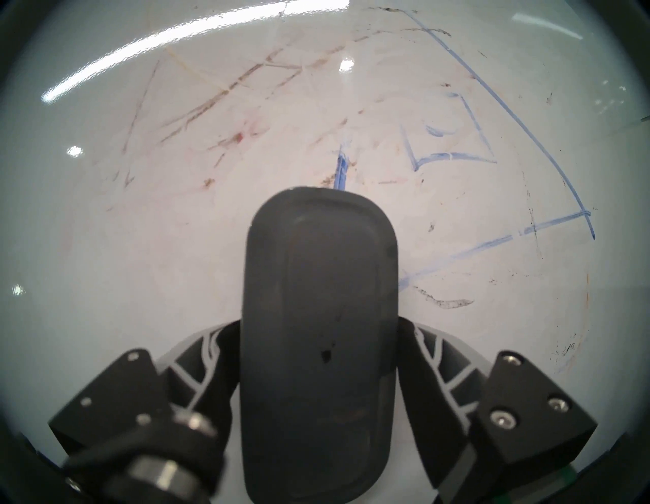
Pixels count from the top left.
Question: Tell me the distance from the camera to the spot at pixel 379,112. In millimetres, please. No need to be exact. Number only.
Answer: 124

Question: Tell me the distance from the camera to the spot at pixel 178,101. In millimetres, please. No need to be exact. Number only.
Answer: 106

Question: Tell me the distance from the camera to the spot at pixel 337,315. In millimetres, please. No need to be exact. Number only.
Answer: 89

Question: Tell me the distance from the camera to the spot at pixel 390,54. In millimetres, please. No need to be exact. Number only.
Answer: 130

